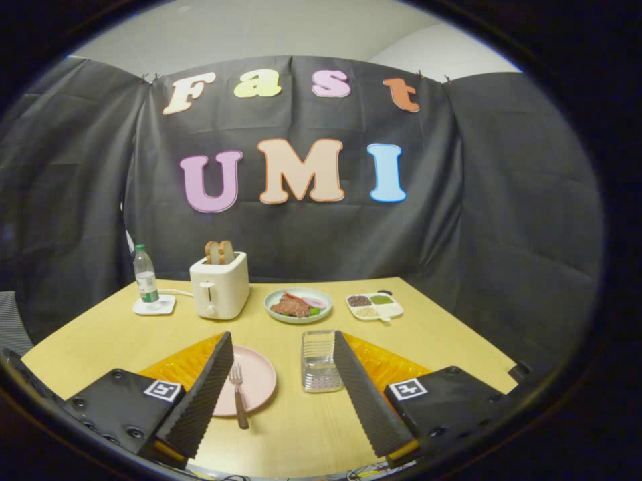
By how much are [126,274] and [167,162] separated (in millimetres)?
661

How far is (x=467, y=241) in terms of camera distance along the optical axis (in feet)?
2.89

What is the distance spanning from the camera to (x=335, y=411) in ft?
0.81

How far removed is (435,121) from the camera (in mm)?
809

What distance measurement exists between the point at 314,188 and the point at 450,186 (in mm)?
634

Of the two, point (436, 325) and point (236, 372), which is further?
point (436, 325)

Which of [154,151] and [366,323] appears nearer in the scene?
[366,323]

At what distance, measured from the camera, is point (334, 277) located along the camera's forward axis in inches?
36.00

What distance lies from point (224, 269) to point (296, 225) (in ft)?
1.37

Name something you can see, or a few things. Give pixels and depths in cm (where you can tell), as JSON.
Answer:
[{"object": "table", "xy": [291, 427]}, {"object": "divided dish", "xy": [374, 306], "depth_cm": 60.4}, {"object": "bottle", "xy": [146, 272], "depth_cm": 46.5}, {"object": "wire cutlery holder", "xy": [319, 364]}, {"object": "toaster", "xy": [219, 288], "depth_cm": 48.3}, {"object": "pink plate", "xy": [262, 375], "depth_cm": 31.4}]

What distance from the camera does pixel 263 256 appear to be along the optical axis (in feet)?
2.82

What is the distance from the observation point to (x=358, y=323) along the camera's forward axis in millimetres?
543

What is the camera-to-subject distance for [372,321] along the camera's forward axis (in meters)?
0.55

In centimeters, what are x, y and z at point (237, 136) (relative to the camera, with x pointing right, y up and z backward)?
(-32.7, 50.1, -76.1)

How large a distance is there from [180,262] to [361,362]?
0.94m

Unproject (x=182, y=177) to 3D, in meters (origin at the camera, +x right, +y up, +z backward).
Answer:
(-0.567, 0.317, -0.753)

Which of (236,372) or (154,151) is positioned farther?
(154,151)

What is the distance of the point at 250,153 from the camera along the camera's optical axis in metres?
0.78
